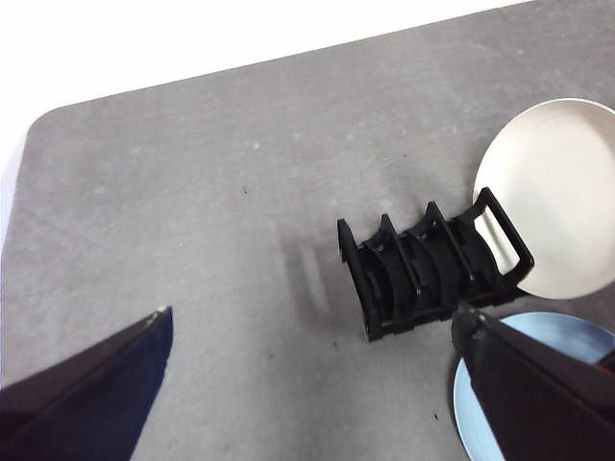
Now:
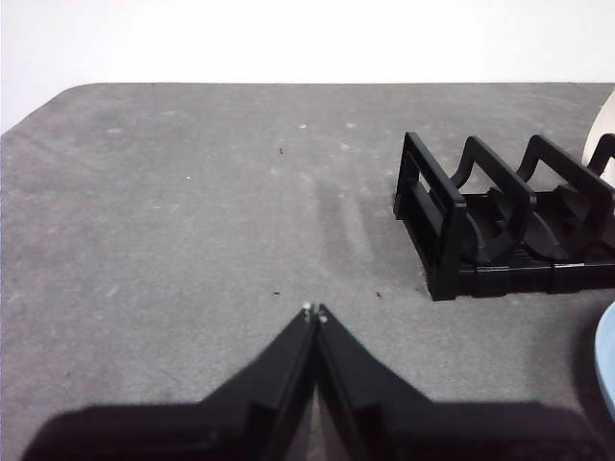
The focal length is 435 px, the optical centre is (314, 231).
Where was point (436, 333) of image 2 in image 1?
[371, 370]
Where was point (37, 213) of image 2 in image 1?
[88, 312]
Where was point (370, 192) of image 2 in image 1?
[321, 234]
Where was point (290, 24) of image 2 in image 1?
[218, 16]
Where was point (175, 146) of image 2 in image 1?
[158, 202]
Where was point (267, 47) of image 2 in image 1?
[202, 41]
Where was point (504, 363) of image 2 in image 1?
[409, 385]
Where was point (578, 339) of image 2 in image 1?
[454, 357]
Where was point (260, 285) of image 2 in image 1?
[260, 352]
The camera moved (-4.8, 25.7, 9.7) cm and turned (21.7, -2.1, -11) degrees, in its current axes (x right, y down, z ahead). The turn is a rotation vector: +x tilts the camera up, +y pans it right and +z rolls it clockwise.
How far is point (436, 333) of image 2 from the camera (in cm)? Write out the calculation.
In image 1: (371, 370)
Lens distortion: small
With the camera's turn undone = (371, 370) rotated by (-21.7, 2.1, 11) degrees = (350, 602)
Parallax in y = 602 − 333 = 269 px
Pixels from centre = 602 − 231 = 371 px
Depth = (focal length × move down − pixels from centre × move ahead) / parallax = (435 × 25.7 − 371 × 9.7) / 269 = (11179.5 − 3598.7) / 269 = 7580.8 / 269 = 28.2 cm
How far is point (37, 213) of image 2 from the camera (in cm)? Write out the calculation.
In image 1: (88, 312)
Lens distortion: small
With the camera's turn undone = (88, 312) rotated by (-21.7, 2.1, 11) degrees = (50, 448)
Parallax in y = 448 − 213 = 235 px
Pixels from centre = 448 − 231 = 217 px
Depth = (focal length × move down − pixels from centre × move ahead) / parallax = (435 × 25.7 − 217 × 9.7) / 235 = (11179.5 − 2104.9) / 235 = 9074.6 / 235 = 38.6 cm
